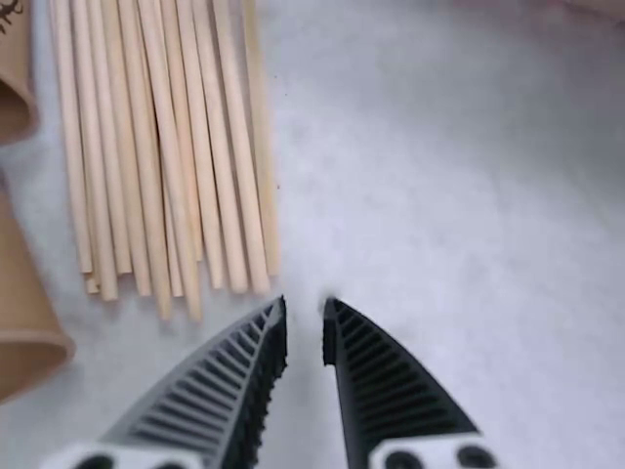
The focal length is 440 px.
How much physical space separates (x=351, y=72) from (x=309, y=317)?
93 mm

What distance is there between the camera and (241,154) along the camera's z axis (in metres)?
0.16

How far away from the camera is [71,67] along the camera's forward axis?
0.551ft

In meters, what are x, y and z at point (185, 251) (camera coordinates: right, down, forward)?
(-0.043, 0.008, 0.161)

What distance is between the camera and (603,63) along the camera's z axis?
0.16m

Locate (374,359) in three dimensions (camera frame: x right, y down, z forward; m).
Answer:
(0.017, 0.031, 0.107)

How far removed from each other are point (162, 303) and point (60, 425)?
0.07 metres

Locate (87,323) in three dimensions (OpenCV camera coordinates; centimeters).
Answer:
(-8.5, 3.7, 17.6)

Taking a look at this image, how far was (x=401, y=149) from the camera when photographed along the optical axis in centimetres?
16.4

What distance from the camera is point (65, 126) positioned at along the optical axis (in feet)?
0.55

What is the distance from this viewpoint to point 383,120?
0.17 meters

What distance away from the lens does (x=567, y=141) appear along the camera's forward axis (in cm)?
15.9

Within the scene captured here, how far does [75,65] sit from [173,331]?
10.8 centimetres

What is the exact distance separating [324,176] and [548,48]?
0.09 metres

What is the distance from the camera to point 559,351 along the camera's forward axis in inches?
6.18

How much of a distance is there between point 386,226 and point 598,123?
8.3cm

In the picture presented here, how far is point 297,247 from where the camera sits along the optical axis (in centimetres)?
16.7

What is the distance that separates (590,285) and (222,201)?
134 mm
